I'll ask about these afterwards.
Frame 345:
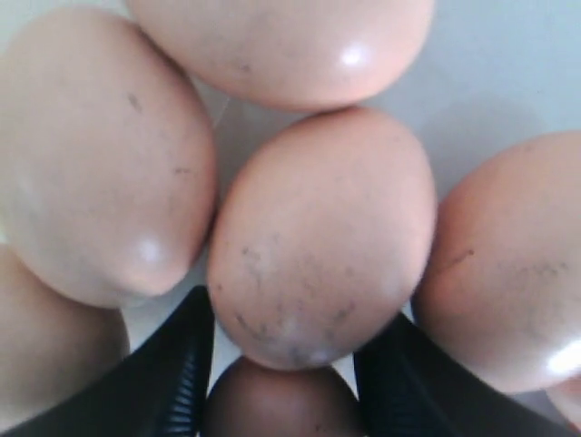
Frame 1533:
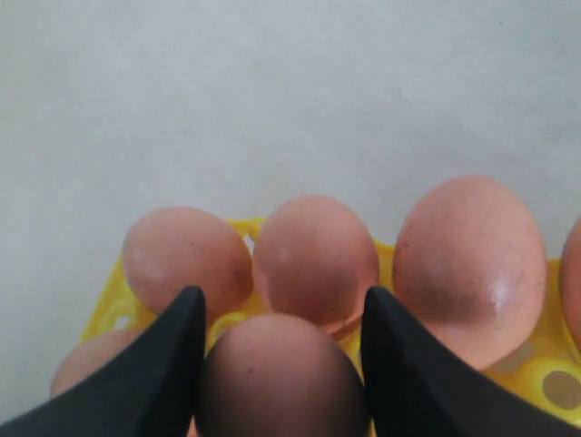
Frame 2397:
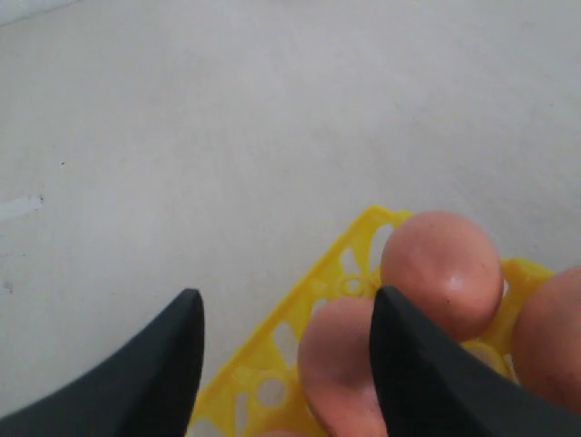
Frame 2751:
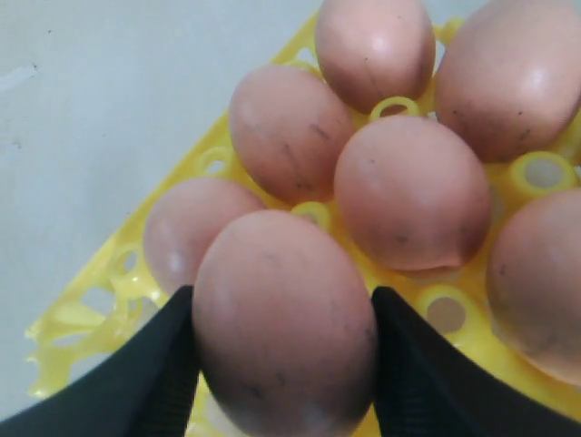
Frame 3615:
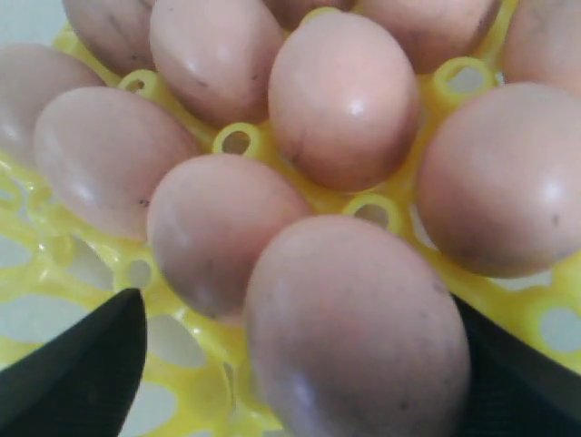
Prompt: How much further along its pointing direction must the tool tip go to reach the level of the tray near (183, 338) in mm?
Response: about 12 mm

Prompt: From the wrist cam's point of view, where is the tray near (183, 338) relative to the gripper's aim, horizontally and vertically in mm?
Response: 32 mm left and 15 mm down

